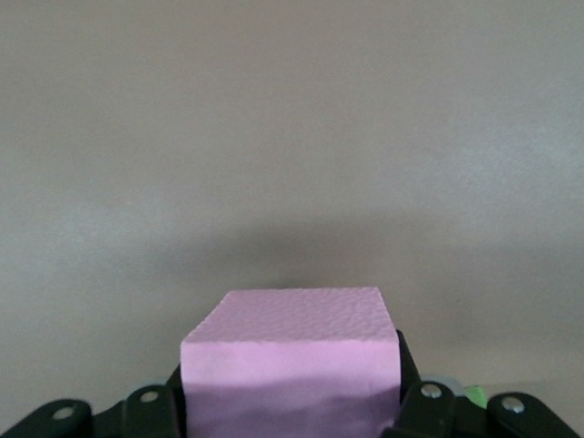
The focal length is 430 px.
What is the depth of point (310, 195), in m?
0.299
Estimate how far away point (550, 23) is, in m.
0.279
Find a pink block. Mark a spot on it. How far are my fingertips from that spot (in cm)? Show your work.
Where the fingertips would meet: at (302, 347), depth ≈ 16.4 cm
Pink block: at (291, 369), depth ≈ 11.6 cm
Forward = object depth - fingertip depth = 11.6 - 16.4 = -4.8 cm
Right of the fingertips ≈ 0.0 cm
Down from the fingertips ≈ -1.1 cm
Total distance = √(forward² + right² + down²) = √((-4.8)² + 0.0² + (-1.1)²) = 4.9 cm
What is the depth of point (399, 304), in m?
0.288
